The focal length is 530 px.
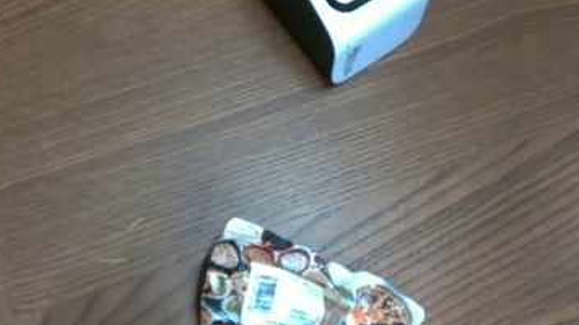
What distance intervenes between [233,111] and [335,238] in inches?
4.72

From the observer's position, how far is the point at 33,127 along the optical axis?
1.213 feet

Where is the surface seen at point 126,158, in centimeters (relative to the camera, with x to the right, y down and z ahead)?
(-11.7, -0.3, 37.3)

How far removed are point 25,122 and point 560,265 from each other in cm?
40.2

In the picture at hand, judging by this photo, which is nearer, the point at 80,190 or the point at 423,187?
the point at 80,190

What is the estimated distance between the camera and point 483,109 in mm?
424

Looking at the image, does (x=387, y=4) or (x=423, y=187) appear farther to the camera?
(x=423, y=187)

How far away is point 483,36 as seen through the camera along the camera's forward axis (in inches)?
17.51

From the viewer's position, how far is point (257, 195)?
37.7 centimetres

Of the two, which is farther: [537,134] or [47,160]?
[537,134]

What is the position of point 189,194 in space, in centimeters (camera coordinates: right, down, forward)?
(-7.1, 2.2, 37.1)

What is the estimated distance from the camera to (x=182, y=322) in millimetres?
344

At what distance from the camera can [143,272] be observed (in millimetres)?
350

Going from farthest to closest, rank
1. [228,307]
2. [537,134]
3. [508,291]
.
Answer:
[537,134] > [508,291] > [228,307]

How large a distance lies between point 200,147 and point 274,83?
75 mm

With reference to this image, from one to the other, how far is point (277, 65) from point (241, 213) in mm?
120

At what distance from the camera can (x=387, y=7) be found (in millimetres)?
366

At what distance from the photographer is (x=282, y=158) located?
0.389m

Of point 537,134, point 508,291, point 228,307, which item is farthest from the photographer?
point 537,134

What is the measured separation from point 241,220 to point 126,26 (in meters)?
0.175

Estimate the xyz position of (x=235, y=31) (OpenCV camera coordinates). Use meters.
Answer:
(-0.043, -0.102, 0.415)

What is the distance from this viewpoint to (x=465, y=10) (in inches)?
17.73

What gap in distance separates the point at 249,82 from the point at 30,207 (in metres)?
0.181
